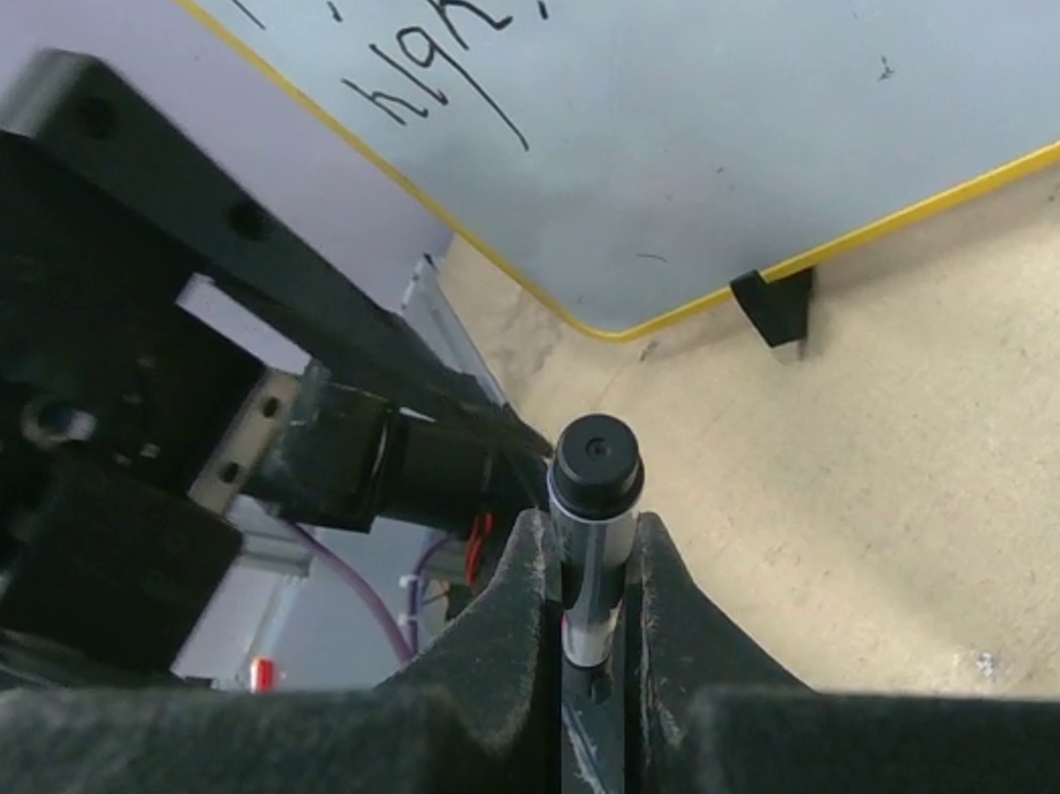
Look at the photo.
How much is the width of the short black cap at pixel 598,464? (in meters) 0.010 m.
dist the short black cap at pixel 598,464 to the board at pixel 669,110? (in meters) 0.222 m.
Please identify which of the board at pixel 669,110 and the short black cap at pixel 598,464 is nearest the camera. The short black cap.
